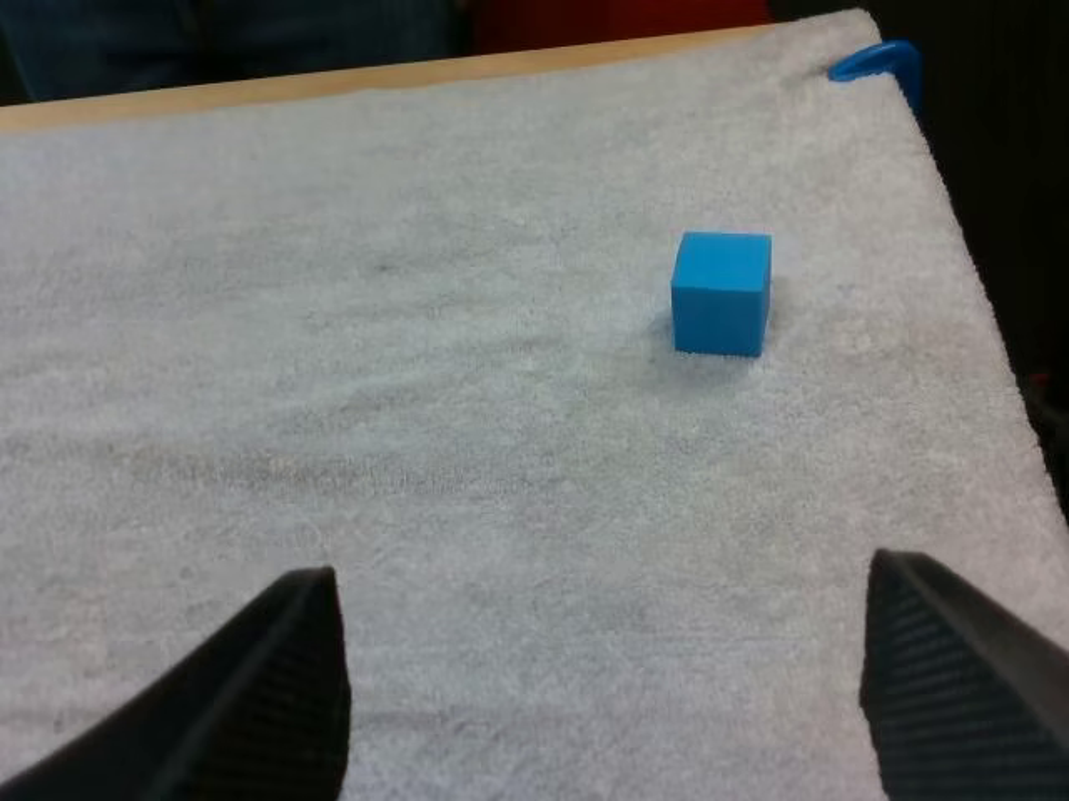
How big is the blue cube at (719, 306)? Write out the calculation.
Actual span ≈ 5.4 cm
Edges: (718, 353), (722, 234)
Span in pixels = √((722 - 718)² + (353 - 234)²) = 119 px
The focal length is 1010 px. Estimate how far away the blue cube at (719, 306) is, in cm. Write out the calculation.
Distance from the camera = focal length × actual span / span in pixels = 1010 × 5.4 / 119 = 45.8 cm
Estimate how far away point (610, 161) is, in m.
0.592
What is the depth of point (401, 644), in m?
0.380
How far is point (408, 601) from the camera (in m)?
0.393
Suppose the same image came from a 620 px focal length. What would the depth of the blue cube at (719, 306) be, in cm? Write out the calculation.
Distance from the camera = focal length × actual span / span in pixels = 620 × 5.4 / 119 = 28.1 cm
